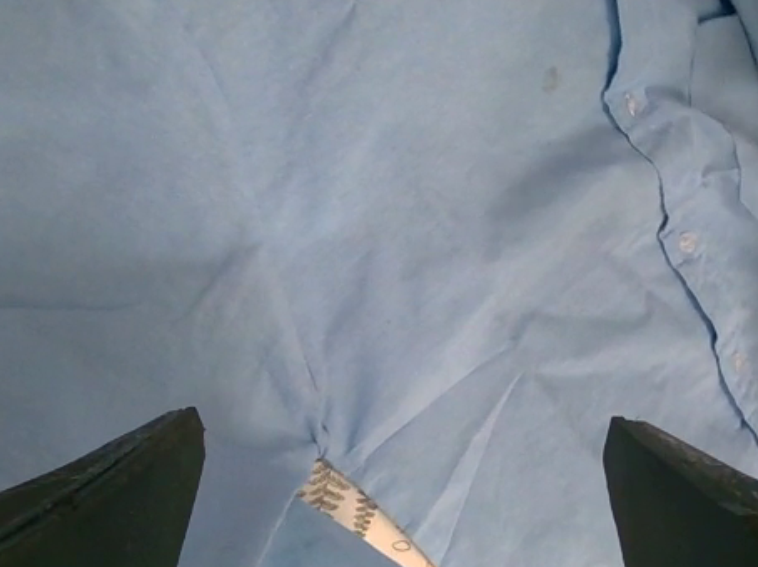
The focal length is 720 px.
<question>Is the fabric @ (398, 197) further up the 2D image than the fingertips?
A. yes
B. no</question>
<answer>A. yes</answer>
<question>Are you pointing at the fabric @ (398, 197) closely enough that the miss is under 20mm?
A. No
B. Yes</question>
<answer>A. No</answer>
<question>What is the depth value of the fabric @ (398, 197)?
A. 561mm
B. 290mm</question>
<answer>B. 290mm</answer>
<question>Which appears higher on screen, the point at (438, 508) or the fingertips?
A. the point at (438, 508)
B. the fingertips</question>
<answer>B. the fingertips</answer>
